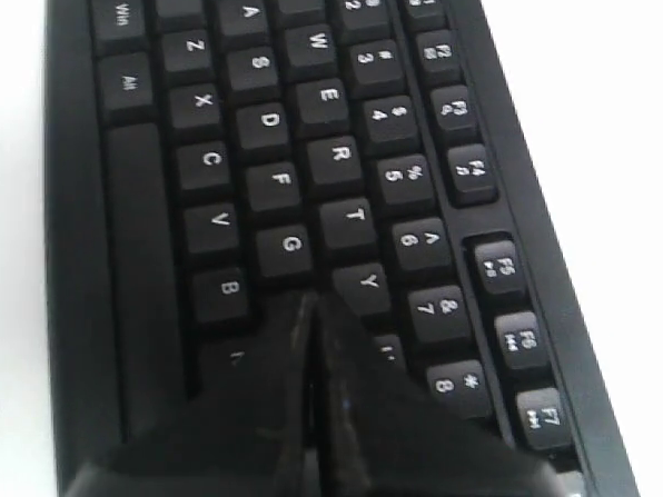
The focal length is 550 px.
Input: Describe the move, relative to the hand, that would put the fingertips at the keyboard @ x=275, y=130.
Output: Left: 1.0cm, up: 3.9cm, forward: 5.9cm
